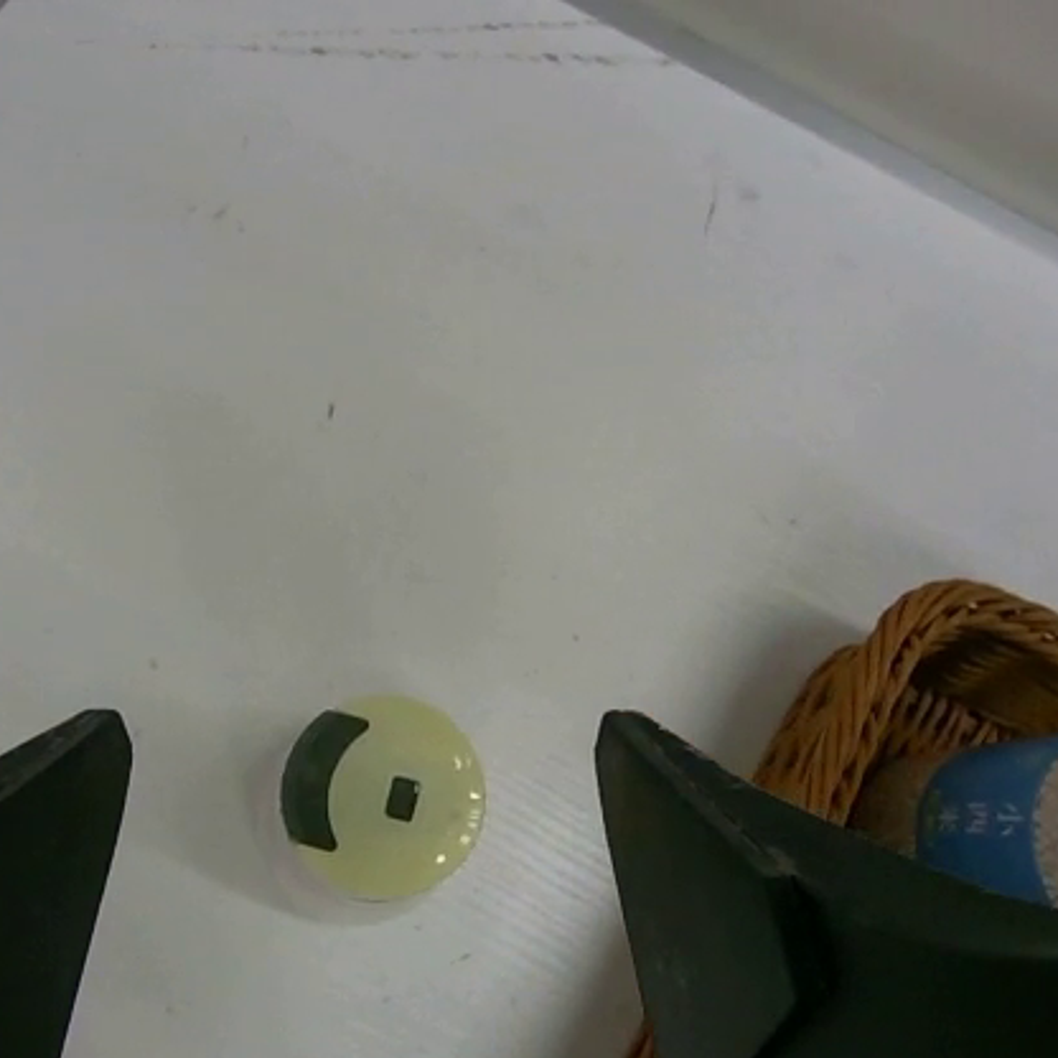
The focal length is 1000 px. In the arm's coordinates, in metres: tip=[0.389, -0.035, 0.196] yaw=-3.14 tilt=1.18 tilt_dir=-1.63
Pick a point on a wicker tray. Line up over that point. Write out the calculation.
Wicker tray: at (965, 662)
Going straight down, the gripper lands at: (321, 799)
Offset right in the picture ≈ 0.216 m
Offset up in the picture ≈ 0.054 m
Picture right, in the arm's axes = (cos(yaw), sin(yaw)) = (cos(-3.14), sin(-3.14)) = (-1.000, -0.002)
Picture up, in the arm's axes = (-sin(yaw), cos(yaw)) = (0.002, -1.000)
Move = offset right × picture right + offset up × picture up = 0.216 × (-1.000, -0.002) + 0.054 × (0.002, -1.000) = (-0.216, -0.054) m
New position = tip + move = (0.389, -0.035) + (-0.216, -0.054) = (0.173, -0.089) m
Distance to move = √((-0.216)² + (-0.054)²) = 0.223 m
Lined up to begin with (within 0.02 m)? 0.223 ≥ 0.02, so no
